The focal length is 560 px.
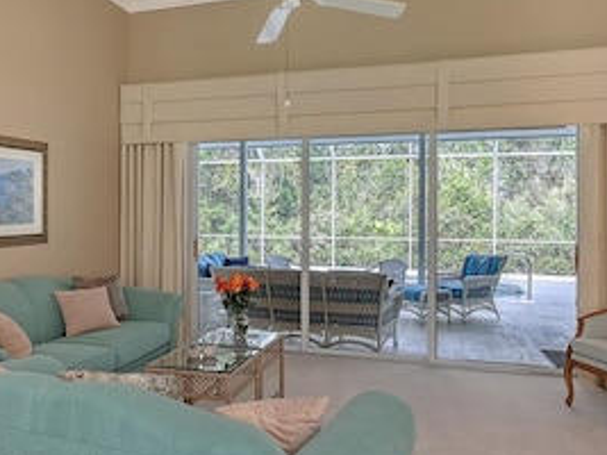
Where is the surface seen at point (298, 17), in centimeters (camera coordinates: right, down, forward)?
(-6, -202, 529)

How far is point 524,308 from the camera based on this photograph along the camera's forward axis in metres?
6.25

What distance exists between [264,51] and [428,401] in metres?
3.49

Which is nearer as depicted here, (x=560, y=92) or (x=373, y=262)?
(x=560, y=92)

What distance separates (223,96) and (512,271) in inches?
134

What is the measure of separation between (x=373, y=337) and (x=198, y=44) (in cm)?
339

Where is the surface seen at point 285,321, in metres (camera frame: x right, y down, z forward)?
(-0.20, 0.93, 5.55)

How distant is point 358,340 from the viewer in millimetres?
5438

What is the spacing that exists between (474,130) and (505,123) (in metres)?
0.26

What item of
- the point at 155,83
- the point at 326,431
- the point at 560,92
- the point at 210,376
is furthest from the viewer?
the point at 155,83

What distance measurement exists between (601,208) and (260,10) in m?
3.52

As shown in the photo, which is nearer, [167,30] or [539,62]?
[539,62]

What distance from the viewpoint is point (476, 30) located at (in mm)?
4915

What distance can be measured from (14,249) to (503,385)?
4.06 meters

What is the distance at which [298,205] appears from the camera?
5564 millimetres

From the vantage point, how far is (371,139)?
18.3ft

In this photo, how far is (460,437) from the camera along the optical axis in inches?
141

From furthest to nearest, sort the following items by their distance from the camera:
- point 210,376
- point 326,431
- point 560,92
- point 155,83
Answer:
point 155,83 > point 560,92 > point 210,376 > point 326,431

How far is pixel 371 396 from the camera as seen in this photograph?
191cm

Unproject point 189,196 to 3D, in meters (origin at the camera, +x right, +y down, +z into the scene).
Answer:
(-1.19, -0.32, 5.63)

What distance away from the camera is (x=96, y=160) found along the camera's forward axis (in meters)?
5.31

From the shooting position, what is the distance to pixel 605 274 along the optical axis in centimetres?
465

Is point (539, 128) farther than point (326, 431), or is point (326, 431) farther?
point (539, 128)
